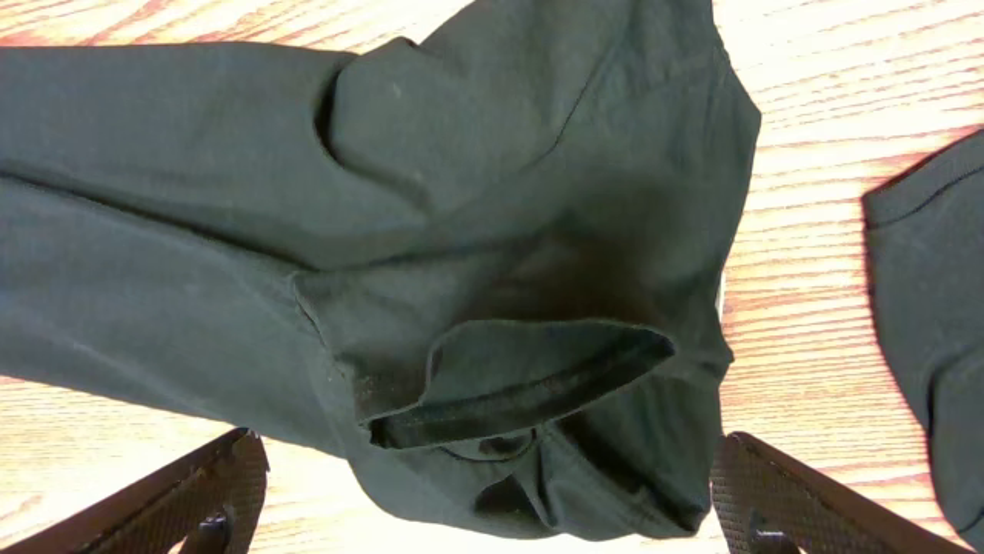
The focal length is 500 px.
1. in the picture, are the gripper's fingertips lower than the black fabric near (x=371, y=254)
yes
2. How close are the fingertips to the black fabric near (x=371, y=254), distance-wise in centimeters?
18.5 cm
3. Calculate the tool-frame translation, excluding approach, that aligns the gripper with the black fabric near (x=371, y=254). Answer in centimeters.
6.2 cm left, 2.9 cm down
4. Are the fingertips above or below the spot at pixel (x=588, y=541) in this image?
above
